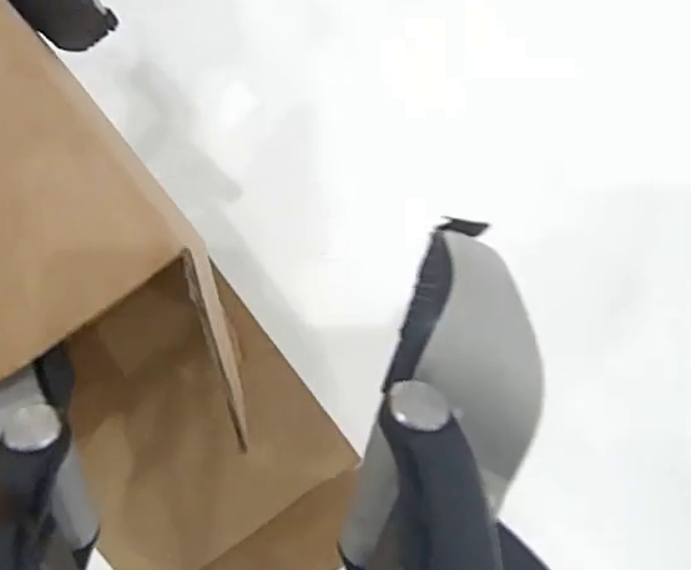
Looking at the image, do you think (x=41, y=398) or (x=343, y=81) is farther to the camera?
(x=343, y=81)

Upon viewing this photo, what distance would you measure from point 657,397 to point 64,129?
244 mm

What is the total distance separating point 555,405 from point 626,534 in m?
0.057

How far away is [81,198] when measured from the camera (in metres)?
0.089

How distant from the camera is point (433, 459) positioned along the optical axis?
0.277 ft

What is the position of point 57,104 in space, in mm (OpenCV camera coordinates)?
(-46, -29, 87)

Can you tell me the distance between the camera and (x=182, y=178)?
10.50 inches

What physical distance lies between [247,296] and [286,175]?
5.7cm

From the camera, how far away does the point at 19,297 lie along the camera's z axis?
0.087 m

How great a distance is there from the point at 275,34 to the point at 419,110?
7.4cm

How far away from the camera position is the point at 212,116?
266mm

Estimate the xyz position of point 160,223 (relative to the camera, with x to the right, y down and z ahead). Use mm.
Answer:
(-31, -10, 92)

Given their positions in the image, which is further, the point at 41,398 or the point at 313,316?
the point at 313,316

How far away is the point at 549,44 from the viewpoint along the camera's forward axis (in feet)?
0.842

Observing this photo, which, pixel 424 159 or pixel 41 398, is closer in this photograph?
pixel 41 398

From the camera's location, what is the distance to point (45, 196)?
8.8 centimetres

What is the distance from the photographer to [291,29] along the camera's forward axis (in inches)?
10.37

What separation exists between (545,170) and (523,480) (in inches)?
5.02

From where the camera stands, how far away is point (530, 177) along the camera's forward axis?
0.257 meters

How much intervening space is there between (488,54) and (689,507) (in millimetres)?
199

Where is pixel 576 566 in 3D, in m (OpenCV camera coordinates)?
(0.091, 0.113, 0.254)
